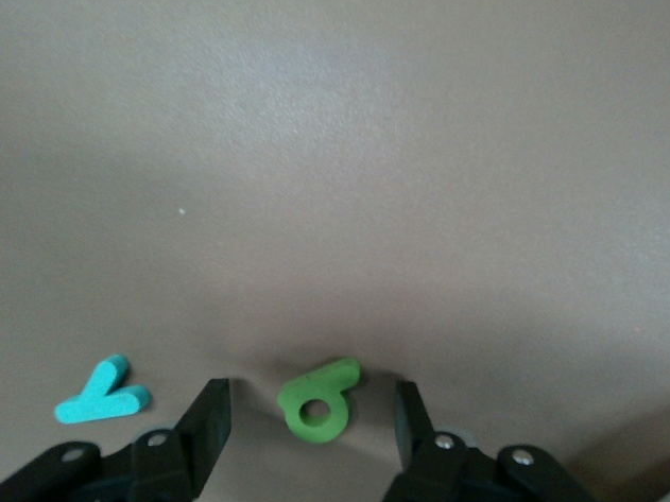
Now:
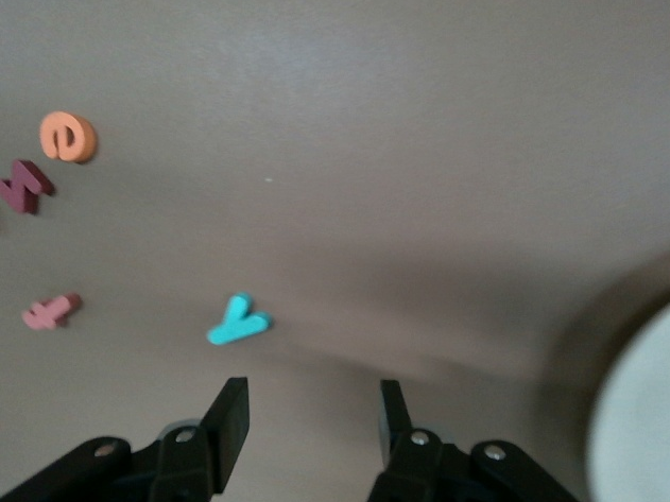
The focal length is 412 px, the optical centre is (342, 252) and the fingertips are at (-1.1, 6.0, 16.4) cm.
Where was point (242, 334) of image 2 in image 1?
[103, 414]
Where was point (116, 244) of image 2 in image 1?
out of view
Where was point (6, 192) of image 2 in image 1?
out of view
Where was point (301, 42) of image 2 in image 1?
[256, 44]
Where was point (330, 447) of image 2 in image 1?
out of view
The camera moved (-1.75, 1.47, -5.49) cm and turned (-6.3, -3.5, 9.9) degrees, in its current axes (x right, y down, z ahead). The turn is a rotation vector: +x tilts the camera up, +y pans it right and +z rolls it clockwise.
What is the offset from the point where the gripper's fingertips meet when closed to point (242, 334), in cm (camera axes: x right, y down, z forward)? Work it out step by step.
In image 1: (103, 414)
Lens distortion: small
With the camera's turn undone = (103, 414) rotated by (6.3, 3.5, -9.9) degrees = (169, 393)
Shift in x = 169 − 242 = -73 px
Pixels from centre = 169 − 342 = -173 px
Depth = (focal length × move right − pixels from centre × move ahead) ÷ shift = (412 × (-1.75) − (-173) × (-5.49)) ÷ (-73) = (-721 − 949.77) ÷ (-73) = -1670.77 ÷ (-73) = 22.9 cm
Right of the camera = (x − centre x) × depth ÷ focal length = (242 − 342) × 22.9 ÷ 412 = -5.6 cm
Down from the camera = (y − centre y) × depth ÷ focal length = (334 − 252) × 22.9 ÷ 412 = 4.6 cm
Offset = (right, down, depth) − fingertips = (-5.6, 4.6, 22.9) − (-1.1, 6.0, 16.4) = (-4.5, -1.4, 6.5) cm
Between the fingers? no
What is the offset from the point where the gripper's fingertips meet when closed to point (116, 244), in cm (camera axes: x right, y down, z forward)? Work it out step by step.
In image 1: out of view, so can't triangulate
Depth ≈ 23.5 cm
Right of the camera = (x − centre x) × depth ÷ focal length = (116 − 342) × 23.5 ÷ 412 = -12.9 cm
Down from the camera = (y − centre y) × depth ÷ focal length = (244 − 252) × 23.5 ÷ 412 = -0.5 cm
Offset = (right, down, depth) − fingertips = (-12.9, -0.5, 23.5) − (-1.1, 6.0, 16.4) = (-11.8, -6.5, 7.1) cm
Between the fingers? no
